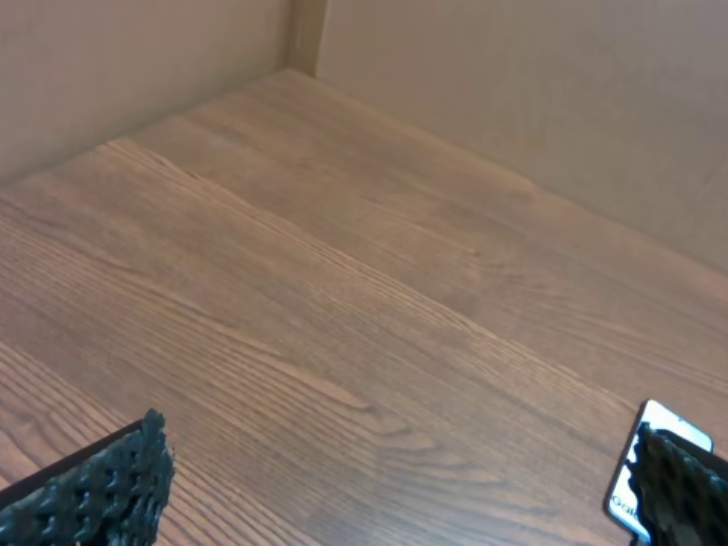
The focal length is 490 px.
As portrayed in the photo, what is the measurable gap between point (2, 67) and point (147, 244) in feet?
0.714

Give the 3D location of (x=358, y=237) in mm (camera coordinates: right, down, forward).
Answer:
(-5, -44, 610)

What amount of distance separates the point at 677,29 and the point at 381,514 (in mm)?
693

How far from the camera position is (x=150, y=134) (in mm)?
673

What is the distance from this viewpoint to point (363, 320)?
0.514 metres

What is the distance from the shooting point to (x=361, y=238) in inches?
23.98

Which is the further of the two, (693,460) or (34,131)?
(34,131)

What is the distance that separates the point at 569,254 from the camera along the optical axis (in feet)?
2.226

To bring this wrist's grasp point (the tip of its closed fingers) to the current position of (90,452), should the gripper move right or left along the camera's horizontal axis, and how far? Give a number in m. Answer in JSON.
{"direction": "left", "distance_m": 0.050}

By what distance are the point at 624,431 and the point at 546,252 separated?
0.271 meters

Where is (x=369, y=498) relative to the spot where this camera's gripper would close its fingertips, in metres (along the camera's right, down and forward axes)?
(-0.003, 0.142, 0.290)

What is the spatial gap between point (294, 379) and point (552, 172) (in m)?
0.570

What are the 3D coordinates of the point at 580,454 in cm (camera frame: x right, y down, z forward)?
(20.5, 17.2, 44.8)

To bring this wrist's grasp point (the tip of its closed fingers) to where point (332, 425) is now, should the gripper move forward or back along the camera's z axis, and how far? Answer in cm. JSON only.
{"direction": "forward", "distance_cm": 32.9}

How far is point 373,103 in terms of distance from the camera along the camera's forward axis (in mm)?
879

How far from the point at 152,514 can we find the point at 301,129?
28.42 inches

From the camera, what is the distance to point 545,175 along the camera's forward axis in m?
0.799

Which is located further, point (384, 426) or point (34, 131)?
point (34, 131)

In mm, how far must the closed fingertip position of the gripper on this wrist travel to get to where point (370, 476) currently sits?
329

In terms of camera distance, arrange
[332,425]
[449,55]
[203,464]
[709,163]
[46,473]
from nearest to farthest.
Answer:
[46,473]
[203,464]
[332,425]
[709,163]
[449,55]

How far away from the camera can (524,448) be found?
0.442 meters

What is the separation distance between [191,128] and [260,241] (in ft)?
0.808

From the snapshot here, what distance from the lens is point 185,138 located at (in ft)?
2.237

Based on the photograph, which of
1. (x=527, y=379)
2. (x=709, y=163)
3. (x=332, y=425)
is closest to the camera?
(x=332, y=425)

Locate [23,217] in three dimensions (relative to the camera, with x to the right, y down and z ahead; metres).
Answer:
(-0.340, -0.056, 0.522)

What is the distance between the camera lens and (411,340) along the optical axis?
0.508 m

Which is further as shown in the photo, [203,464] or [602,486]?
[602,486]
